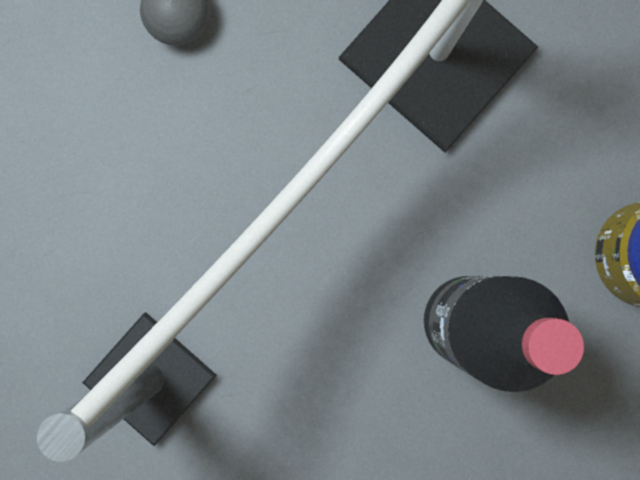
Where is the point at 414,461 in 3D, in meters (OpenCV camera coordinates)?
(0.079, 0.186, 0.841)

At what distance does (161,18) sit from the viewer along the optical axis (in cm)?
79.9

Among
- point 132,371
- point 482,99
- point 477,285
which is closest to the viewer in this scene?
point 132,371

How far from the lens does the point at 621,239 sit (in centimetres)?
77.4

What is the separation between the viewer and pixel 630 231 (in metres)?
0.771

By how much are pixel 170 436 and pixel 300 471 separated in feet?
0.370

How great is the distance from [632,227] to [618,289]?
0.064m

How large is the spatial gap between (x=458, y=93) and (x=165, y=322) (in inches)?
14.30

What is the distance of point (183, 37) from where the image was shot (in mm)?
812

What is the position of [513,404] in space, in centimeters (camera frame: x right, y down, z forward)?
(16.3, 13.8, 84.4)

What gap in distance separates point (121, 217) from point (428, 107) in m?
0.274

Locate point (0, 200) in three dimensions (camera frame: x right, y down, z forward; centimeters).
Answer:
(-26.9, -3.3, 84.5)

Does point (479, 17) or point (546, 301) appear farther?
point (479, 17)

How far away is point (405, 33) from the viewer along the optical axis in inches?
33.00

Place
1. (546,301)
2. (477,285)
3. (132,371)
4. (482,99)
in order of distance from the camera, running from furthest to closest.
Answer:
(482,99), (477,285), (546,301), (132,371)

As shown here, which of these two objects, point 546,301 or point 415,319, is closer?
point 546,301

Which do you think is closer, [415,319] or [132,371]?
[132,371]

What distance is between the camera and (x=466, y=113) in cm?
83.6

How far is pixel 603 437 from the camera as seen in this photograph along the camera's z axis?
84.4 cm

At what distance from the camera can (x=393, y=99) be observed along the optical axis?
83.6cm

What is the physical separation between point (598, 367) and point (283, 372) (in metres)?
0.265

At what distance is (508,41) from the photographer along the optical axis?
0.839 m

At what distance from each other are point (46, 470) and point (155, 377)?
5.47 inches
